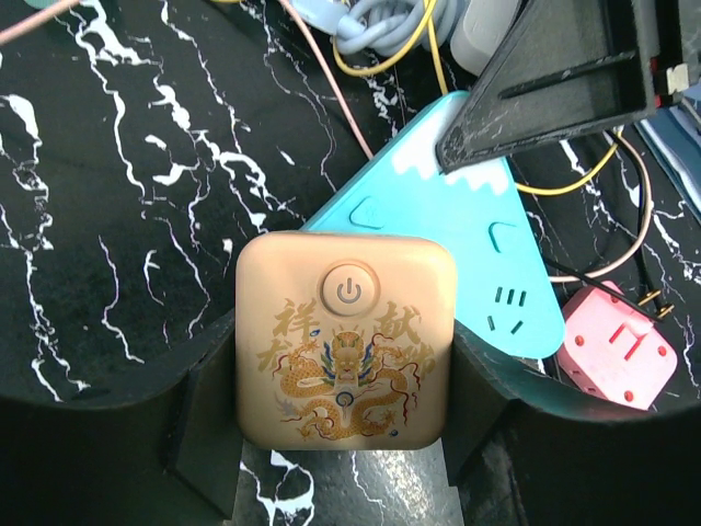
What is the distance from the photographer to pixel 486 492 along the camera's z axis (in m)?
0.09

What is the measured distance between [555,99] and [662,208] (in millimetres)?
170

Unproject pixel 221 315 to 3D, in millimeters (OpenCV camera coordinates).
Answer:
(-65, 24, 213)

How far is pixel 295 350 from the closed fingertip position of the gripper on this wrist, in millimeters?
45

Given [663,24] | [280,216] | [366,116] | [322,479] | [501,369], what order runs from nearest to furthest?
[501,369]
[663,24]
[322,479]
[280,216]
[366,116]

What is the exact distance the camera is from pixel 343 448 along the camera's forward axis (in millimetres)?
110

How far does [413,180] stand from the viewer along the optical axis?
197 mm

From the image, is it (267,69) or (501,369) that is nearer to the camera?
(501,369)

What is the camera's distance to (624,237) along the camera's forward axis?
27.3 cm

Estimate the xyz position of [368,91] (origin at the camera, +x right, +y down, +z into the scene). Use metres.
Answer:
(0.010, -0.106, 0.258)

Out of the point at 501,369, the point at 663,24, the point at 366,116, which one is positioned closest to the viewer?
the point at 501,369

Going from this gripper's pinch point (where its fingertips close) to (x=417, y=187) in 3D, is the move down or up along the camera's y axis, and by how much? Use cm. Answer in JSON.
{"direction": "up", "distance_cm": 5.6}

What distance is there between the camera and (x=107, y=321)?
0.658ft

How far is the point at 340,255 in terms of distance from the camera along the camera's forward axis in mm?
104

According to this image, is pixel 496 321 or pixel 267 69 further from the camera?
pixel 267 69

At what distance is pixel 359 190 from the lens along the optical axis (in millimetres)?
192

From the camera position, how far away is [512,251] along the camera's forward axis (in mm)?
206

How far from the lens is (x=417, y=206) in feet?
0.65

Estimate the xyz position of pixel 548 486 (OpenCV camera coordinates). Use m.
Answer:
(0.031, 0.035, 0.067)

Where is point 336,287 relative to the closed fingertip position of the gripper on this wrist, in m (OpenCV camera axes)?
(-0.002, -0.014, -0.046)

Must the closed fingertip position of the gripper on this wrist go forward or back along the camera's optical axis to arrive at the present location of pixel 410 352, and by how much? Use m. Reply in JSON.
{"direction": "back", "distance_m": 0.042}

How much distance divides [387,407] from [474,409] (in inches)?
0.85

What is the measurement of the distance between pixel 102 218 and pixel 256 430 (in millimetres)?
158

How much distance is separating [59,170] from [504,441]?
0.23 metres

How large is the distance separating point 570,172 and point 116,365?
28.4 centimetres

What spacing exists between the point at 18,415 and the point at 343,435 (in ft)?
0.26

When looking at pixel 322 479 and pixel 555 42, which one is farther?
pixel 322 479
